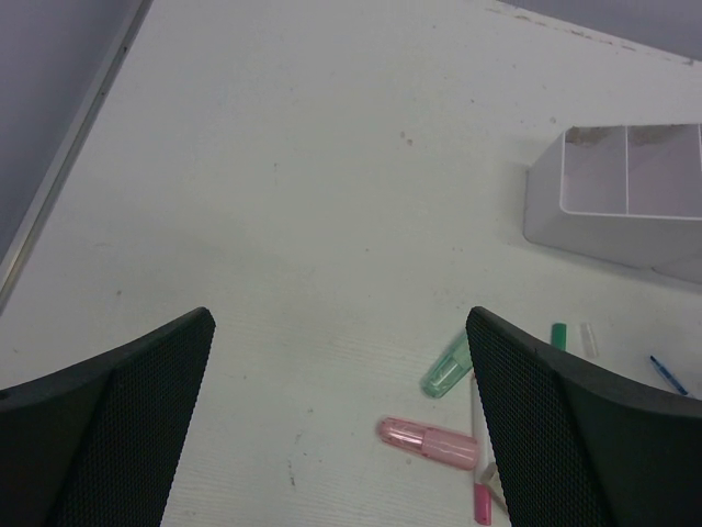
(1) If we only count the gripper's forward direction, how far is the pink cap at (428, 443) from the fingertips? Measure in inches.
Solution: 2 in.
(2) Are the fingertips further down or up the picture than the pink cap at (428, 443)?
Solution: Up.
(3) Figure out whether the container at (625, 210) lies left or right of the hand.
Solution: Right.
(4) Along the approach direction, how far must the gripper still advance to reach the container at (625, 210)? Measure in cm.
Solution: 19 cm.
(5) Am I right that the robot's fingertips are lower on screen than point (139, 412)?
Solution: No.
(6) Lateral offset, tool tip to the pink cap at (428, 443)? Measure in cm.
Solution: Right 7 cm.
